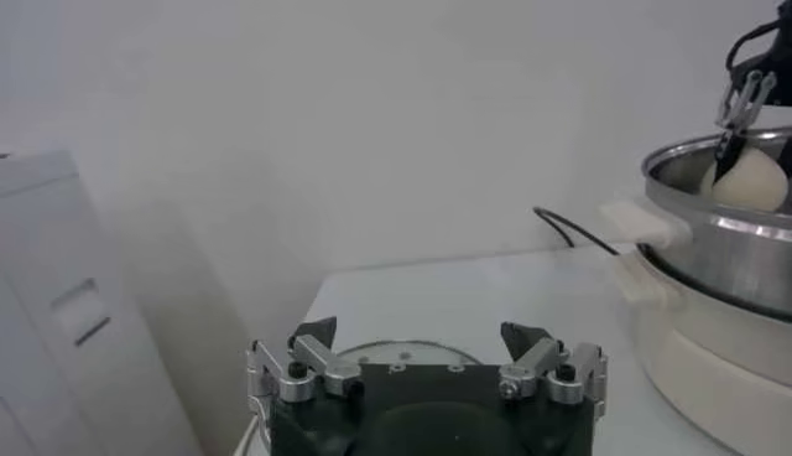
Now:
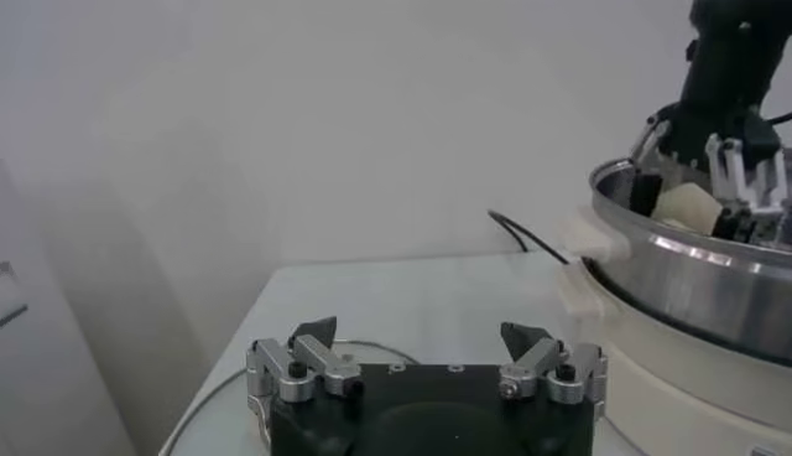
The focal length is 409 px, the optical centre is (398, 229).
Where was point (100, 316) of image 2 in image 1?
[166, 328]
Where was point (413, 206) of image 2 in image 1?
[457, 207]
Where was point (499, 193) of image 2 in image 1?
[543, 190]
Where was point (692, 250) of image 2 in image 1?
[758, 229]
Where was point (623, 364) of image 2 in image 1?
[688, 351]
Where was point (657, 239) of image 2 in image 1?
[719, 221]
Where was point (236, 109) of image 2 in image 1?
[284, 125]
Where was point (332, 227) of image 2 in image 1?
[378, 232]
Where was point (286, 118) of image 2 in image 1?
[331, 130]
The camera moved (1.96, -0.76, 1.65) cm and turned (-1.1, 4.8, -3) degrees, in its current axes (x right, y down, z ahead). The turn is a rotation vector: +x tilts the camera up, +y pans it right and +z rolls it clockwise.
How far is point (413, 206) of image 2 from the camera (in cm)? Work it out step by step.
Same point in image 1: (457, 207)
Lens distortion: small
Corrected for the turn = (457, 207) rotated by (1.1, -4.8, 3) degrees = (424, 202)
Shift in x = 424 - 413 = 11 px
Pixels from centre = 424 - 398 = 26 px
Depth = (focal length · move right - pixels from centre · move ahead) / shift = (409 · 1.96 - 26 · 1.65) / 11 = (801.64 - 42.9) / 11 = 758.74 / 11 = 69.0 cm
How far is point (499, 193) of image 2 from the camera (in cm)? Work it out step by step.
Same point in image 1: (543, 190)
Lens distortion: small
Corrected for the turn = (543, 190) rotated by (1.1, -4.8, 3) degrees = (508, 190)
Shift in x = 508 - 499 = 9 px, too small to triangulate
Depth by eye ≈ 69.2 cm
